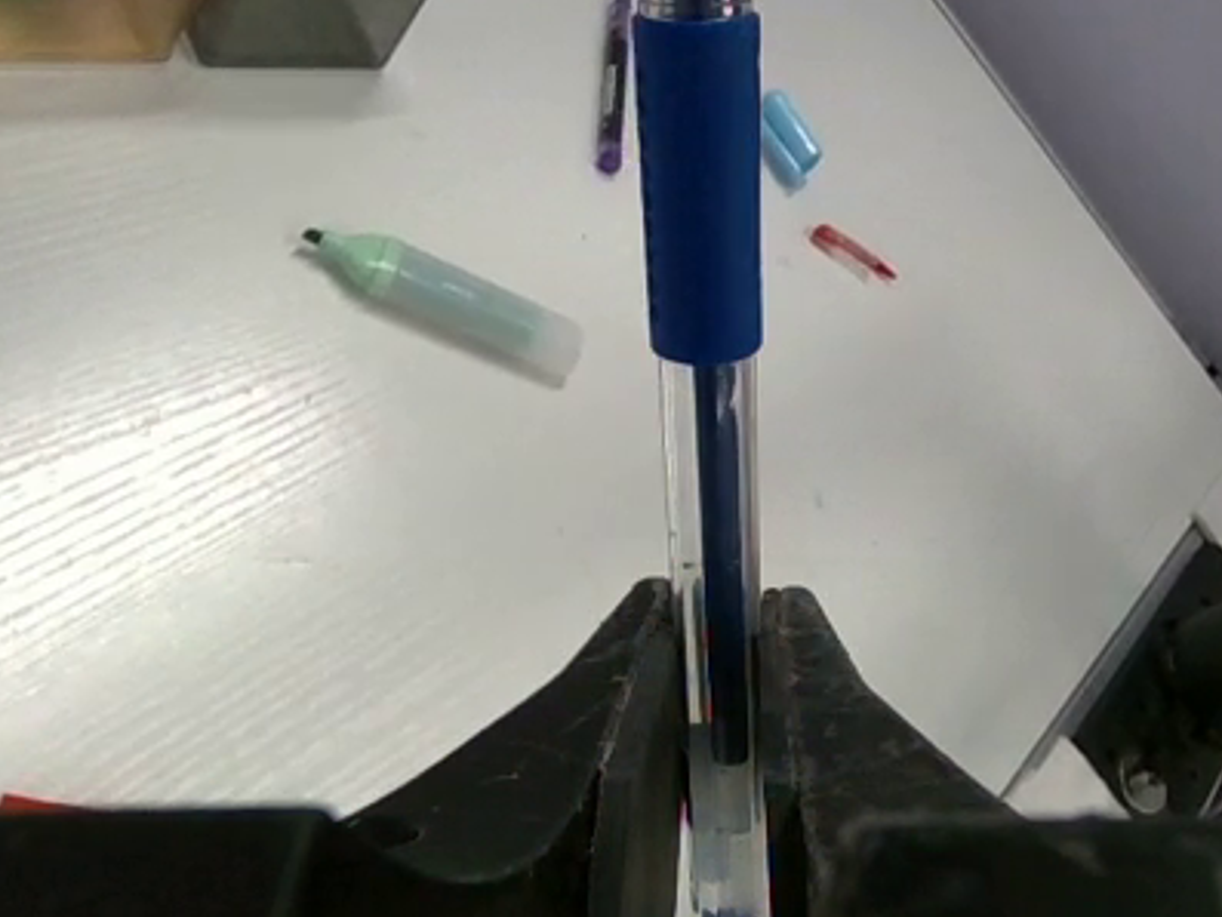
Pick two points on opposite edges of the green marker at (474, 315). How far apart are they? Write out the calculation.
Physical size: about 10.5 cm
Opposite edges: (302, 233), (577, 364)
Size in pixels = sqrt((577 - 302)^2 + (364 - 233)^2) = 305 px
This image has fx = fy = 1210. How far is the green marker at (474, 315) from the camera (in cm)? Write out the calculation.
Depth = focal length * physical size / size in pixels = 1210 * 10.5 / 305 = 41.7 cm
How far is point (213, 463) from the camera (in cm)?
35.6
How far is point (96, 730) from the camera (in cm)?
30.6
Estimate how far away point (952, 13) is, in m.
0.779
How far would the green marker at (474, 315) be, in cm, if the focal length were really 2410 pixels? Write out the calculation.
Depth = focal length * physical size / size in pixels = 2410 * 10.5 / 305 = 83.0 cm
